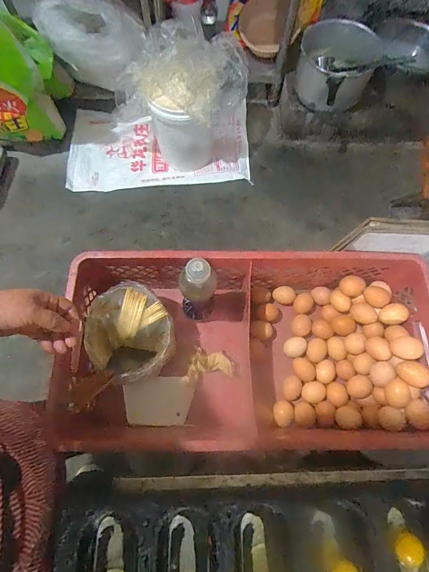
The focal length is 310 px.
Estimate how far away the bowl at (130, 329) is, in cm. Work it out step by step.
Opposite edges: (127, 281), (127, 383)
True size ≈ 20.2 cm
Size in the image = 383 - 281 = 102 px
Distance from the camera = focal length * true size / size in the image = 310 * 20.2 / 102 = 61.4 cm
